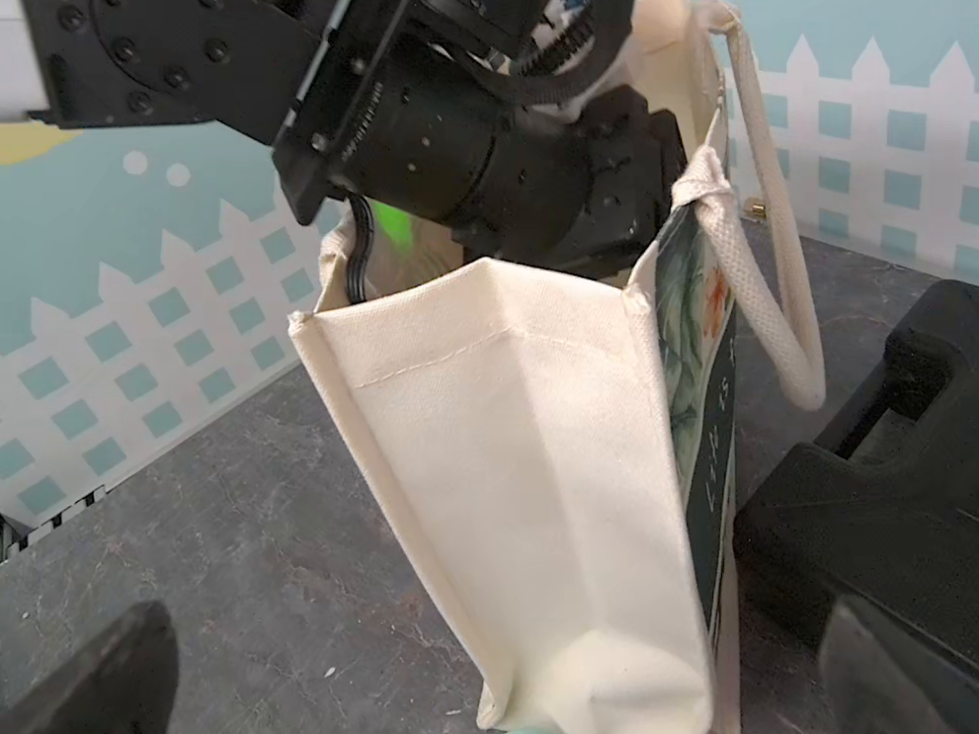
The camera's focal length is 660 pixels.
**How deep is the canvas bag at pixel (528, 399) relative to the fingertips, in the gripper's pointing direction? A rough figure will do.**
Approx. 13 cm

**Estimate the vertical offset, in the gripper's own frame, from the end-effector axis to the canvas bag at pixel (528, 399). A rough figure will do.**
6 cm down

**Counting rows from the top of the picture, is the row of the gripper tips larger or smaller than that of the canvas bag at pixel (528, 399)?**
Larger

